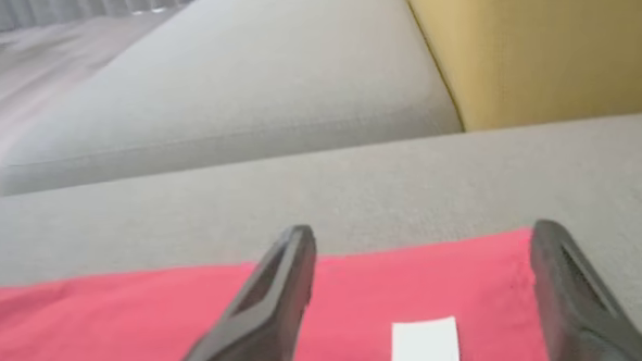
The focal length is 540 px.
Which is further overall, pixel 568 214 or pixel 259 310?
pixel 568 214

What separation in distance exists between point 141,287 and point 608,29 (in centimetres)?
45.8

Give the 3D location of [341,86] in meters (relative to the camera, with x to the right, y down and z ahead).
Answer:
(0.026, -0.113, 0.654)

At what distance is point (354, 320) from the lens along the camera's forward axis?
0.734 ft

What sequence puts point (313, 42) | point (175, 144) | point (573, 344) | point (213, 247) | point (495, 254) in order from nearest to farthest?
1. point (573, 344)
2. point (495, 254)
3. point (213, 247)
4. point (175, 144)
5. point (313, 42)

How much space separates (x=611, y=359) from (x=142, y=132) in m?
0.639

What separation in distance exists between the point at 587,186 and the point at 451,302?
0.157 metres

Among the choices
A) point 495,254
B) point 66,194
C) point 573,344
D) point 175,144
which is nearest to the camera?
point 573,344

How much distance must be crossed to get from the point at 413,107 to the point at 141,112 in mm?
321

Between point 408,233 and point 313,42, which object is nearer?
point 408,233

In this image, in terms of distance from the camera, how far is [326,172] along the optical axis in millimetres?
398

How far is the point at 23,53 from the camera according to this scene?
10.138ft

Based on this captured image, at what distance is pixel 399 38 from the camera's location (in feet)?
2.724

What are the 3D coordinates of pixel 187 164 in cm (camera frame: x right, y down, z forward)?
(-14.7, -1.7, 64.0)

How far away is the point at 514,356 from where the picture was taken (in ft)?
0.601

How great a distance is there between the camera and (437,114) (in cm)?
63.0

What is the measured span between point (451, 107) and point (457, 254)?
0.441 metres

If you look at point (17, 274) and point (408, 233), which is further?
point (17, 274)

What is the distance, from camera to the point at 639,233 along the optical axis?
262mm

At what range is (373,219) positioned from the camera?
0.319m

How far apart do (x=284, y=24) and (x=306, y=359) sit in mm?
802

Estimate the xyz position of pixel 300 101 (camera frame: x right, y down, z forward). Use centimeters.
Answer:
(-2.2, -9.1, 63.9)

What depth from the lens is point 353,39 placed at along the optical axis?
81.1cm
